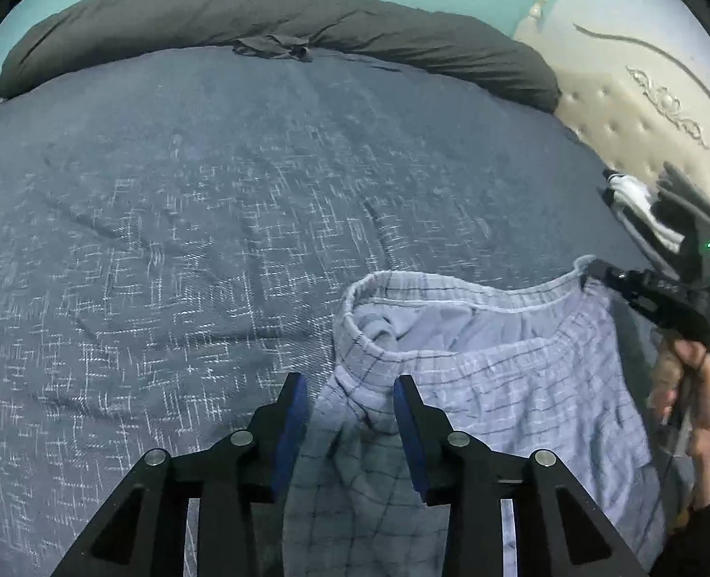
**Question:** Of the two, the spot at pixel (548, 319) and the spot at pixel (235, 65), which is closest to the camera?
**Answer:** the spot at pixel (548, 319)

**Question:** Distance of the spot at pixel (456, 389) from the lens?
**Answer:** 153 mm

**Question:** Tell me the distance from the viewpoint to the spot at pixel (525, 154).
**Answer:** 456 mm

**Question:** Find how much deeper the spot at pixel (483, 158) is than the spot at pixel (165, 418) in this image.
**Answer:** 254 mm

